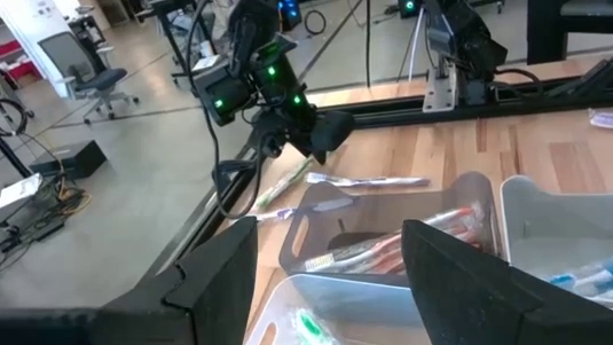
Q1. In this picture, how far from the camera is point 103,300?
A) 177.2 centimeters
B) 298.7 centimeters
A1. A) 177.2 centimeters

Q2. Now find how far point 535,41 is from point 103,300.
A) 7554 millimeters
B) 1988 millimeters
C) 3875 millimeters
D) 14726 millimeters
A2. B) 1988 millimeters

